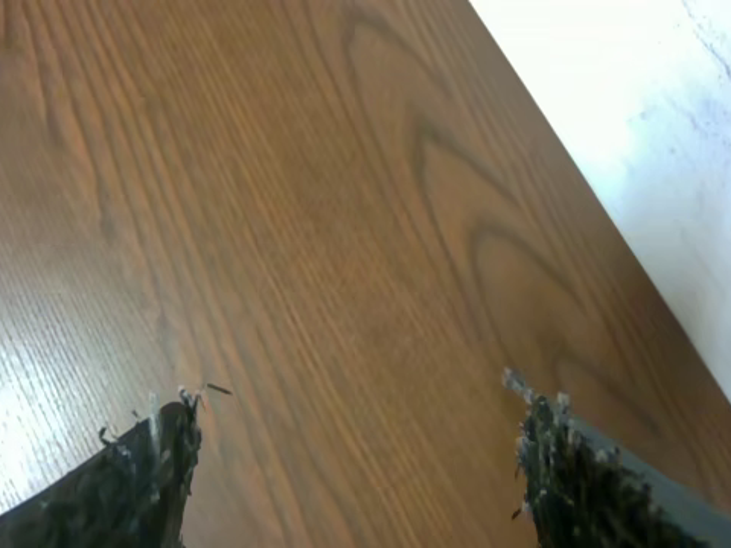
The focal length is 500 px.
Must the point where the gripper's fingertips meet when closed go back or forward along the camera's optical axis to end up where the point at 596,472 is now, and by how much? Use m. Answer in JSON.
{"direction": "back", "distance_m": 0.026}

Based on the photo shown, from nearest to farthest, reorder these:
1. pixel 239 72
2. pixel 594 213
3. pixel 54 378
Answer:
pixel 54 378 → pixel 239 72 → pixel 594 213

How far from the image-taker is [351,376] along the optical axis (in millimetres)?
352

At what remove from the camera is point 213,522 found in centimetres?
31.9

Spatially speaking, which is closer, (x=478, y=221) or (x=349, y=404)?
(x=349, y=404)

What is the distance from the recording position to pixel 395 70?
15.89 inches

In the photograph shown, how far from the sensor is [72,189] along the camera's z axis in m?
0.343

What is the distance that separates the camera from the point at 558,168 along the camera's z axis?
1.350 feet

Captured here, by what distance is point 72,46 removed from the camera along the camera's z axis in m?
0.362

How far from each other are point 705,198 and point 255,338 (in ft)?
1.036

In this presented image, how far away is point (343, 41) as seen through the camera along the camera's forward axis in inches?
15.79

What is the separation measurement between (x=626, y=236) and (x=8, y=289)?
0.462 meters

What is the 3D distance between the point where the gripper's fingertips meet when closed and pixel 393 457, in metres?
0.269

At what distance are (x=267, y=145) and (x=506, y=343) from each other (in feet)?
0.771

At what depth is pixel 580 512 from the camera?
0.077 meters

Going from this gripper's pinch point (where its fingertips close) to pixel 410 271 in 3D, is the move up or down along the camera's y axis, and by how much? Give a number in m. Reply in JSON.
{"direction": "up", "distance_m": 0.036}

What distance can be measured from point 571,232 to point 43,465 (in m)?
0.415

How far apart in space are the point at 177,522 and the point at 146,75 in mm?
368

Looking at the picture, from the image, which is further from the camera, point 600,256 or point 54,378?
point 600,256

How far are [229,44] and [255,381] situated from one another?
260mm

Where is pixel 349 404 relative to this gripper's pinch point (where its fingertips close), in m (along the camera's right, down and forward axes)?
(-0.008, 0.057, 0.253)

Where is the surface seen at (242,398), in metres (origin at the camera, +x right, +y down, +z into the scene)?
(-0.084, 0.085, 0.337)

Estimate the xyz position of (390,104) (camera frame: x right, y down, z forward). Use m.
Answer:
(0.020, -0.137, 0.397)

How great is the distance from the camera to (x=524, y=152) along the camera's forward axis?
1.342 ft

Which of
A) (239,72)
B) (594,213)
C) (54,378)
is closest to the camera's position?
(54,378)

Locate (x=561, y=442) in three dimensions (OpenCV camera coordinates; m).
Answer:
(0.031, 0.027, 0.080)

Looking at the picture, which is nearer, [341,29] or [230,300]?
[230,300]
